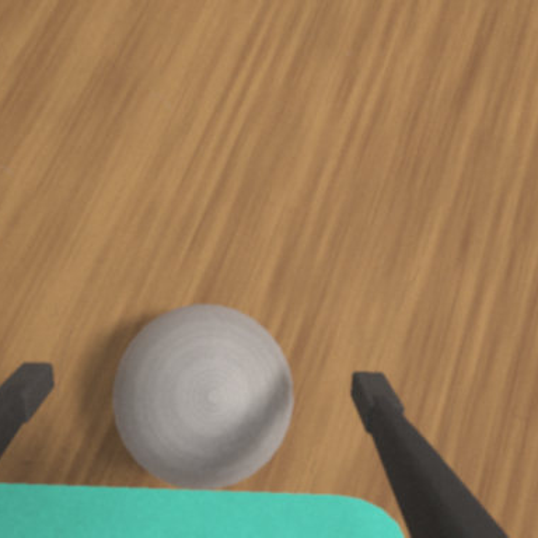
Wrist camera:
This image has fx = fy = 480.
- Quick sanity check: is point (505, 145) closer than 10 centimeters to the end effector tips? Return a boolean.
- False
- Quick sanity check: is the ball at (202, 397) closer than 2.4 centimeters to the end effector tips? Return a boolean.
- True
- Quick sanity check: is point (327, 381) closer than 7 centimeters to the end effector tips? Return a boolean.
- False
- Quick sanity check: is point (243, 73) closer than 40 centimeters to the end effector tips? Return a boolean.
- True
